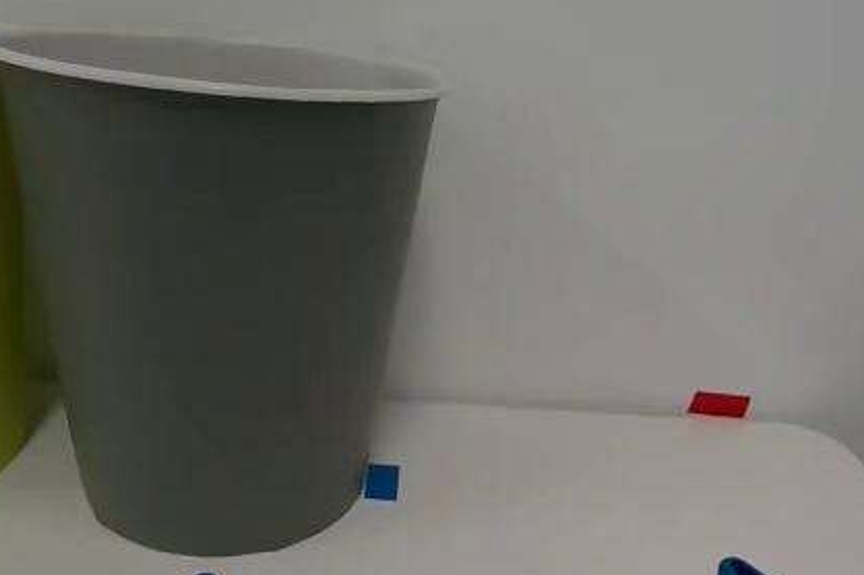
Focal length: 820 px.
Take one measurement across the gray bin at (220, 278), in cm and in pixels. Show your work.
Physical size ≈ 28.2 cm
Edge pixels: (169, 548), (212, 41)
Size in the image = √((212 − 169)² + (548 − 41)²) = 509 px
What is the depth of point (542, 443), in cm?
54.8
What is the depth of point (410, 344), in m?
0.565
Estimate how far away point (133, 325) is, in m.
0.345
